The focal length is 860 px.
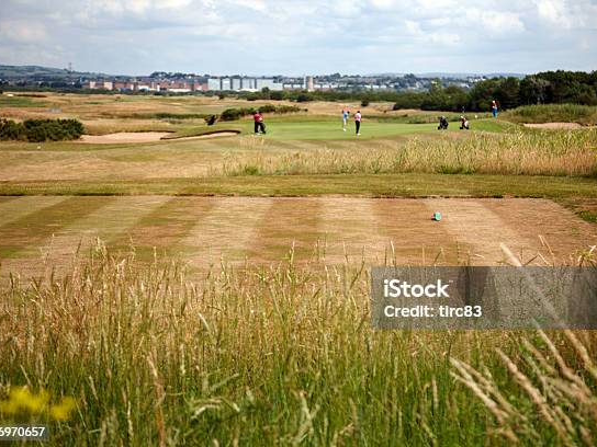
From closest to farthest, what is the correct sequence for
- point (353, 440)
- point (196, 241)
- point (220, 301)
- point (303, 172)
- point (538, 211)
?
point (353, 440)
point (220, 301)
point (196, 241)
point (538, 211)
point (303, 172)

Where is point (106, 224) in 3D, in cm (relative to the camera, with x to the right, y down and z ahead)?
(-280, 1, 1268)

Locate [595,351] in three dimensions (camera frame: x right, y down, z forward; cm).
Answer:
(176, 76, 509)

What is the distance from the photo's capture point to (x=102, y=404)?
4613 mm

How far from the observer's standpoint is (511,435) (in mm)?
2904

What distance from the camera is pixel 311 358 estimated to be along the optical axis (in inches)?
189

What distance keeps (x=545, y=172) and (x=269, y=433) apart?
17864mm

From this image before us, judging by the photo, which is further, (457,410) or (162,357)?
(162,357)

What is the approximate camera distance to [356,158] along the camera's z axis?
23.0m

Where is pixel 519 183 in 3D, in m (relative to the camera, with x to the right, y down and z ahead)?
(4.60, -0.83, 17.91)

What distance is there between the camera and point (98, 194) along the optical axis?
53.5ft

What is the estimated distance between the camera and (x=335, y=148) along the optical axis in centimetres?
3301

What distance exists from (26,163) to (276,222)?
76.8 feet

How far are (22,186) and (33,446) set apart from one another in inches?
575

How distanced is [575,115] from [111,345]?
55945 mm

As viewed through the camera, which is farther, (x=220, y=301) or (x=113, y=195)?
(x=113, y=195)

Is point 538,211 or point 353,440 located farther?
point 538,211

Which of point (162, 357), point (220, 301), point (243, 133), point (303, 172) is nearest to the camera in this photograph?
point (162, 357)

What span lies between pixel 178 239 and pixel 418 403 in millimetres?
7191

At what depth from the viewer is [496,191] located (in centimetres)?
1629

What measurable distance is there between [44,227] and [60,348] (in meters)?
7.62

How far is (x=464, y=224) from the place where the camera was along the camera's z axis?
12499mm

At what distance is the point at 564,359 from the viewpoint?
17.0 ft
